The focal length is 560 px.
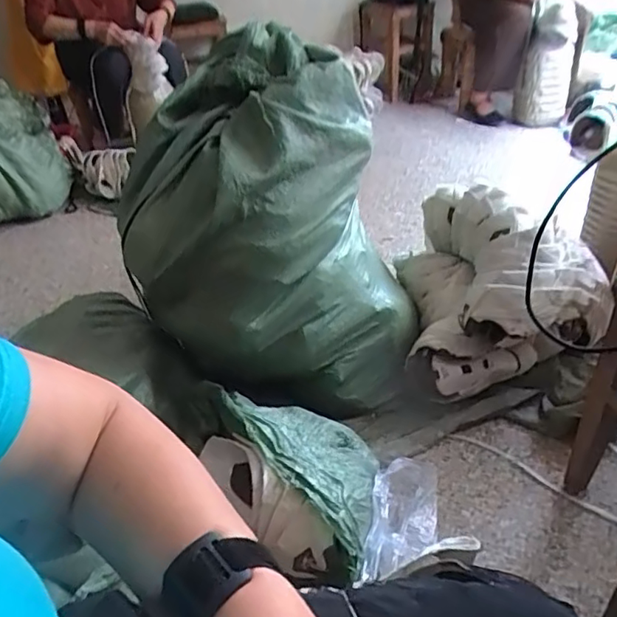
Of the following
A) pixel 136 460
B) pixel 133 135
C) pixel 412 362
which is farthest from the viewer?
pixel 133 135

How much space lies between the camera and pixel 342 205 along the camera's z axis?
95.0 cm

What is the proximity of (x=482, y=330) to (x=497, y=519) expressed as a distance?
316 mm

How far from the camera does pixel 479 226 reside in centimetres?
105.4

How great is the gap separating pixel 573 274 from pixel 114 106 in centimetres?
181.2

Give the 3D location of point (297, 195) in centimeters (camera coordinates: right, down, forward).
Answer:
(-1.8, -17.7, 88.3)

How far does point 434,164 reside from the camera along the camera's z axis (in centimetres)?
212.9

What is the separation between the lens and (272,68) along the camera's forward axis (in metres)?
0.947

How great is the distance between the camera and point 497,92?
252.0cm

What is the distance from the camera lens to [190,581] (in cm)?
27.5

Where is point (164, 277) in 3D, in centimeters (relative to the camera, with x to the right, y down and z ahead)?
(-25.8, -5.5, 101.3)

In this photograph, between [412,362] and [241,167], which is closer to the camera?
[241,167]

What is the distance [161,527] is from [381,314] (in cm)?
75.7

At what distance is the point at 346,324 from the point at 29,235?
127.6cm

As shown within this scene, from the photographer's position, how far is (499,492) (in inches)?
36.26

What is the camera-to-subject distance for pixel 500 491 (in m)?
0.921

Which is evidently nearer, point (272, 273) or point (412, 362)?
point (272, 273)

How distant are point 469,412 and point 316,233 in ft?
1.453

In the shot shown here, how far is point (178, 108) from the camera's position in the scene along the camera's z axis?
103.8cm

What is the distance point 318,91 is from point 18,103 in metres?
1.435

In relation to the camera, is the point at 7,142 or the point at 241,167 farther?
the point at 7,142

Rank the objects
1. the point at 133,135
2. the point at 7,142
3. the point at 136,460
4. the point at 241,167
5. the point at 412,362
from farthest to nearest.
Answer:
the point at 133,135 → the point at 7,142 → the point at 412,362 → the point at 241,167 → the point at 136,460

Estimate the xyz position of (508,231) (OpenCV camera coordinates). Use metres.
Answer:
(0.358, -0.138, 1.012)
